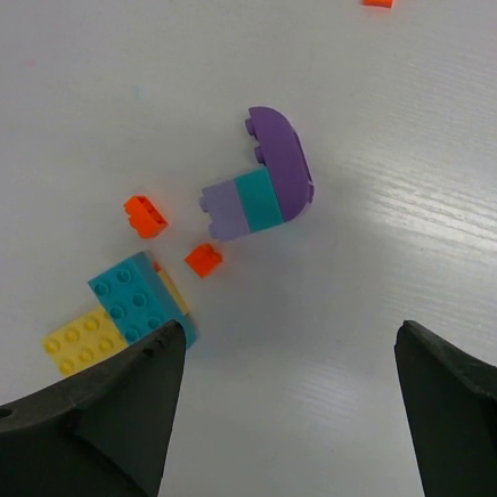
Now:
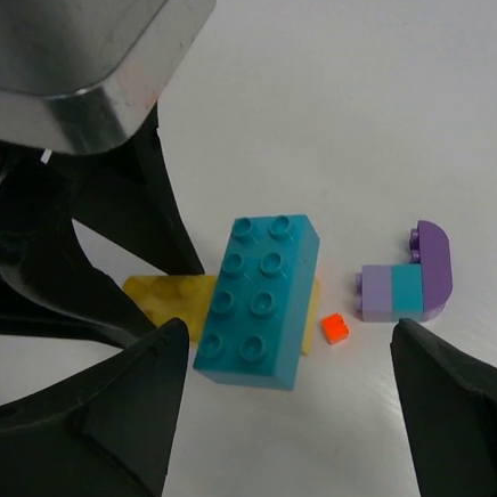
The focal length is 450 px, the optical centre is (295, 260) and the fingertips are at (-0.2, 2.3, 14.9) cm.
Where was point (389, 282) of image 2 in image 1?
[237, 197]
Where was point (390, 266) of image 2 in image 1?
[233, 178]
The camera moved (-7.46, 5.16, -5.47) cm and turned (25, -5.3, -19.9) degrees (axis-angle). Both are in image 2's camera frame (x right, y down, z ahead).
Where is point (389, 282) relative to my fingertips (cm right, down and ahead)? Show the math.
Same point in image 1: (237, 197)
Lens distortion: small
Corrected for the turn = (237, 197) rotated by (-25, 5.3, 19.9) degrees = (268, 384)
Disparity in x = 268 - 389 = -121 px
Pixels from centre = 268 - 295 = -27 px
Depth = (focal length · move right - pixels from centre · move ahead) / disparity = (450 · (-7.46) - (-27) · (-5.47)) / (-121) = (-3357 - 147.69) / (-121) = -3504.69 / (-121) = 29.0 cm
Right of the camera = (x - centre x) · depth / focal length = (389 - 295) · 29.0 / 450 = 6.1 cm
Down from the camera = (y - centre y) · depth / focal length = (282 - 260) · 29.0 / 450 = 1.4 cm
From the fingertips = (right, down, depth) - fingertips = (6.1, 1.4, 29.0) - (-0.2, 2.3, 14.9) = (6.3, -0.9, 14.1) cm
Between the fingers? no
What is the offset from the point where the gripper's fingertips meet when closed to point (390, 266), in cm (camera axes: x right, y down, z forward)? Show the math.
Same point in image 1: (233, 178)
Lens distortion: small
Corrected for the turn = (233, 178) rotated by (-25, 5.3, 19.9) degrees = (272, 365)
Disparity in x = 272 - 390 = -118 px
Pixels from centre = 272 - 295 = -23 px
Depth = (focal length · move right - pixels from centre · move ahead) / disparity = (450 · (-7.46) - (-23) · (-5.47)) / (-118) = (-3357 - 125.81) / (-118) = -3482.81 / (-118) = 29.5 cm
Right of the camera = (x - centre x) · depth / focal length = (390 - 295) · 29.5 / 450 = 6.2 cm
Down from the camera = (y - centre y) · depth / focal length = (266 - 260) · 29.5 / 450 = 0.4 cm
From the fingertips = (right, down, depth) - fingertips = (6.2, 0.4, 29.5) - (-0.2, 2.3, 14.9) = (6.4, -1.9, 14.6) cm
Between the fingers? no
